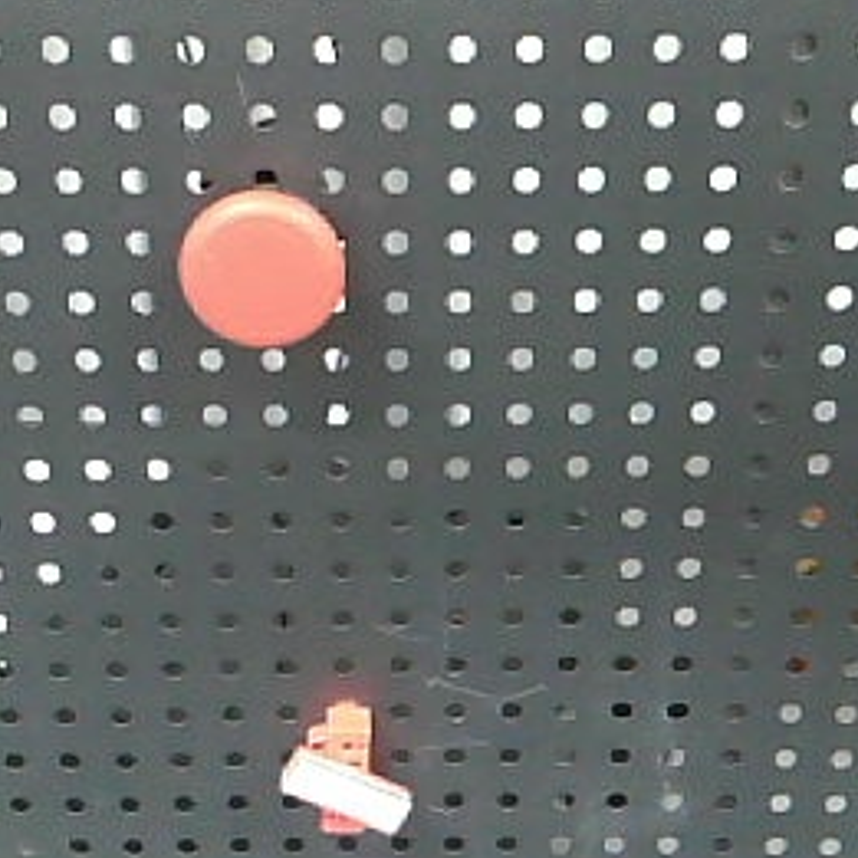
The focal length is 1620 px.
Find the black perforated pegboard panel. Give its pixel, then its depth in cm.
(116, 419), 41.7 cm
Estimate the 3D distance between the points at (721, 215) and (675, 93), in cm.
3.2
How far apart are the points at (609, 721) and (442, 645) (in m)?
0.054
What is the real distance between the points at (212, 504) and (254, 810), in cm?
10.2
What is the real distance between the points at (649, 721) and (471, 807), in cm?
5.9
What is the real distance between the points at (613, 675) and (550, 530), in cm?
5.0
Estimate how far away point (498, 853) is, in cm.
48.1
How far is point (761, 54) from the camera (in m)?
0.377
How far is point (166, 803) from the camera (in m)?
0.473
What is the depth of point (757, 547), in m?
0.435
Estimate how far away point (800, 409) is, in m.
0.416
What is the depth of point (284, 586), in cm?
44.1
